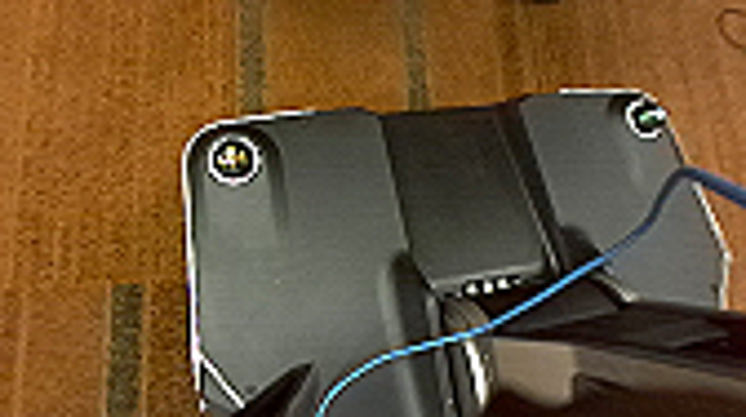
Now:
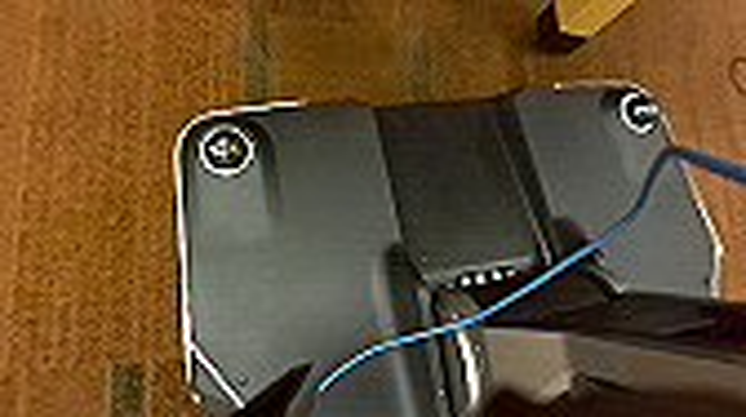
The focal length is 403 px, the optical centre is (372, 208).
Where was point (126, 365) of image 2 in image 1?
[125, 285]
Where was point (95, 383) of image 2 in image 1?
[95, 300]
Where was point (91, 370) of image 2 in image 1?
[91, 288]
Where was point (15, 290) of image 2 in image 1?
[19, 211]
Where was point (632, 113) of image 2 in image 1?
moved
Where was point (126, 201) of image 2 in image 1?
[125, 131]
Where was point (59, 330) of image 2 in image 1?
[61, 250]
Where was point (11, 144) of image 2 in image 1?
[15, 75]
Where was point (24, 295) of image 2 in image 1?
[27, 216]
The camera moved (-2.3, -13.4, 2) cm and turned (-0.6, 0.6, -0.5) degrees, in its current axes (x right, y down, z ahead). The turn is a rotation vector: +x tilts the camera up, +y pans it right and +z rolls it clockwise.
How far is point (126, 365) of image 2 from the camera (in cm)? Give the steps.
In image 1: (125, 285)
Lens distortion: small
With the camera's turn undone = (125, 285) rotated by (0.6, -0.6, 0.5) degrees = (119, 279)
Shift in y = 279 − 365 = -86 px
Pixels from centre = 279 − 208 = 71 px
Depth = (focal length × move down − pixels from centre × move ahead) ÷ shift = (403 × (-13.4) − 71 × 2) ÷ (-86) = (-5400.2 − 142) ÷ (-86) = -5542.2 ÷ (-86) = 64.4 cm
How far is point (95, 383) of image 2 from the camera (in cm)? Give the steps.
In image 1: (95, 300)
Lens distortion: small
With the camera's turn undone = (95, 300) rotated by (0.6, -0.6, 0.5) degrees = (89, 294)
Shift in y = 294 − 383 = -89 px
Pixels from centre = 294 − 208 = 86 px
Depth = (focal length × move down − pixels from centre × move ahead) ÷ shift = (403 × (-13.4) − 86 × 2) ÷ (-89) = (-5400.2 − 172) ÷ (-89) = -5572.2 ÷ (-89) = 62.6 cm
